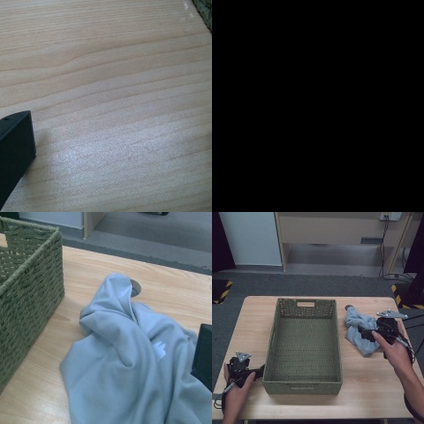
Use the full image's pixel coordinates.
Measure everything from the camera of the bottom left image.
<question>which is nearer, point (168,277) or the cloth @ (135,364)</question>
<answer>The closer one is the cloth @ (135,364).</answer>
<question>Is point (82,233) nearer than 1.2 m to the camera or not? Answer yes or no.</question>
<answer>no</answer>
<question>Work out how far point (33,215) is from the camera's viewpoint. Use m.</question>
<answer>Roughly 1.60 m from the viewpoint.</answer>
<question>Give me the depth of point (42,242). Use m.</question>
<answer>About 0.28 m from the camera.</answer>
